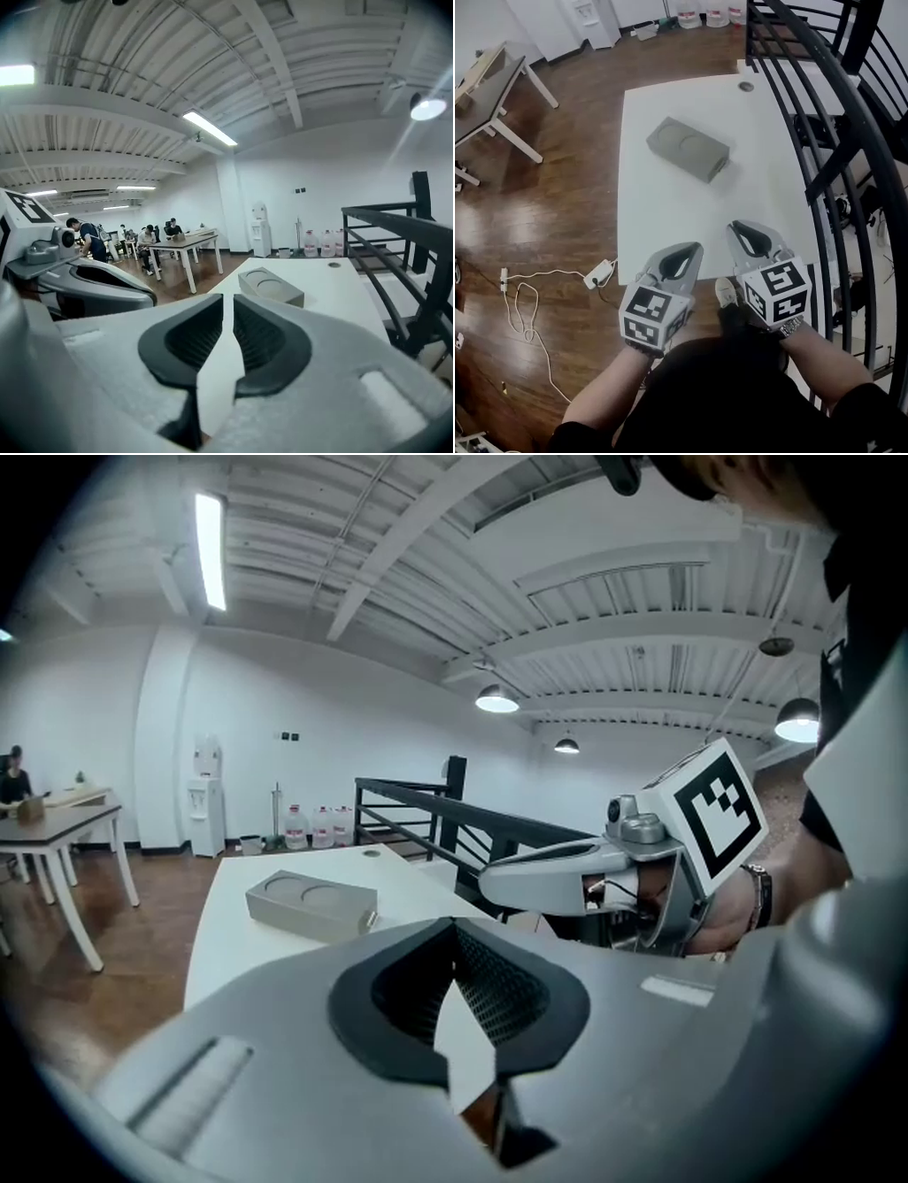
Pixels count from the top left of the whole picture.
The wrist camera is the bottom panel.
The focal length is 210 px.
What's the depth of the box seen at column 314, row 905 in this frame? About 32.2 centimeters.
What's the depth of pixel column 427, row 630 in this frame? About 222.0 centimeters.
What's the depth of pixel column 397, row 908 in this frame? About 46.2 centimeters.
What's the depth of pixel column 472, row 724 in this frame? About 392.7 centimeters.
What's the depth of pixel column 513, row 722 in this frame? About 478.2 centimeters.
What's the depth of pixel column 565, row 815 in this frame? About 514.9 centimeters.
